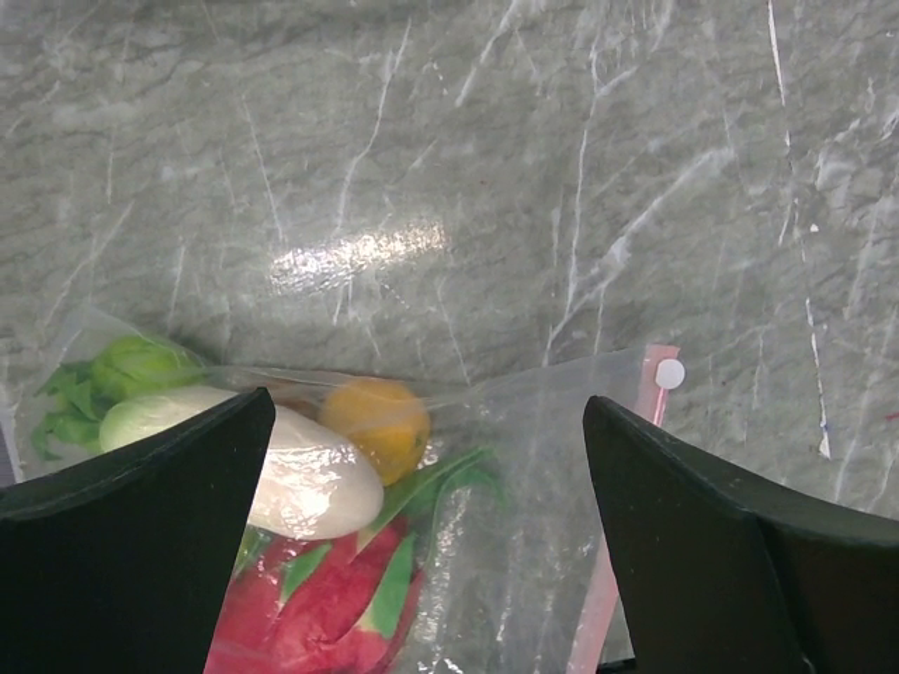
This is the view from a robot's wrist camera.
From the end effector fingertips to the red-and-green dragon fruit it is 6.5 in.
